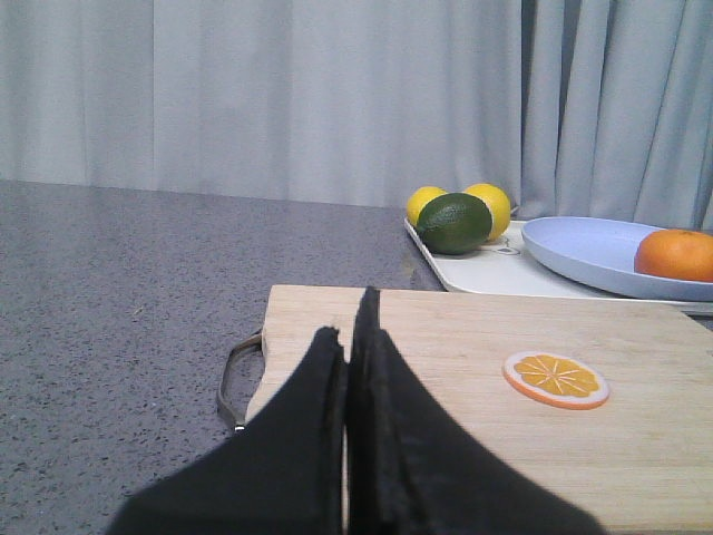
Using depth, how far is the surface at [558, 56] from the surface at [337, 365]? 74.9 cm.
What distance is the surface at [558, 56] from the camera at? 74.2 cm.
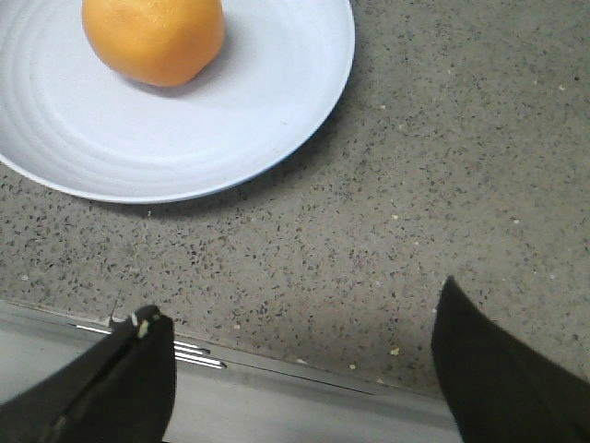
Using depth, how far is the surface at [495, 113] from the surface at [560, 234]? 8.3 cm.
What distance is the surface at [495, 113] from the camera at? 28.6 cm.
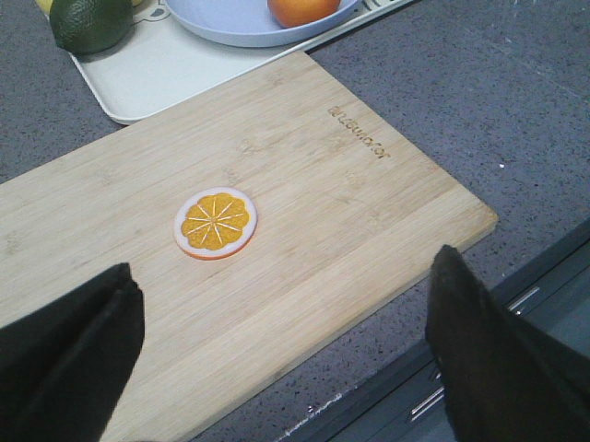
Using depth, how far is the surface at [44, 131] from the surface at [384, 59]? 31.2 cm.
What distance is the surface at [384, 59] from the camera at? 42.3 cm.
